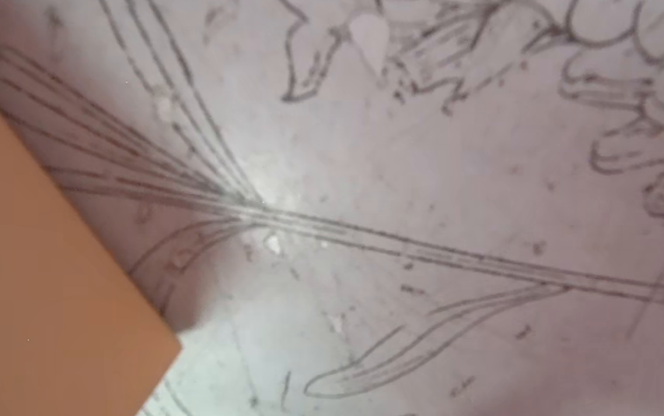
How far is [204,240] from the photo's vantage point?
86mm

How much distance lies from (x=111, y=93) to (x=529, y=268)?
65 millimetres

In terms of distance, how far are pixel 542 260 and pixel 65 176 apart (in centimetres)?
7.3

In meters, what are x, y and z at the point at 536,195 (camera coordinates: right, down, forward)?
(0.029, -0.002, 0.072)

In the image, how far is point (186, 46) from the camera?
0.246 ft

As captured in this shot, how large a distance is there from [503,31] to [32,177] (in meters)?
0.067

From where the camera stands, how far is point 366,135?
2.92 inches

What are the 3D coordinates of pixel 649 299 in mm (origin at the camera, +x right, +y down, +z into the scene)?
(49, 13, 74)

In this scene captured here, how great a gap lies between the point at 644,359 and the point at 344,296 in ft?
0.162

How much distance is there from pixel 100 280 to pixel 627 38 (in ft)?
0.261

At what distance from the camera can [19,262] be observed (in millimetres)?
72

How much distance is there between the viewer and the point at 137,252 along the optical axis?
0.292ft

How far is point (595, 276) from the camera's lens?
74 millimetres

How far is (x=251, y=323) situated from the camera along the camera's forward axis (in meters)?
0.090

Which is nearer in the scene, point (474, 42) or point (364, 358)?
point (474, 42)

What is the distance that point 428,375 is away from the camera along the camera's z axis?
0.087 m

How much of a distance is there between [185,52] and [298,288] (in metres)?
0.036

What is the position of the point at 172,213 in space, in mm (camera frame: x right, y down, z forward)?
(-24, 1, 85)

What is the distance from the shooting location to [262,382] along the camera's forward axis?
0.094m
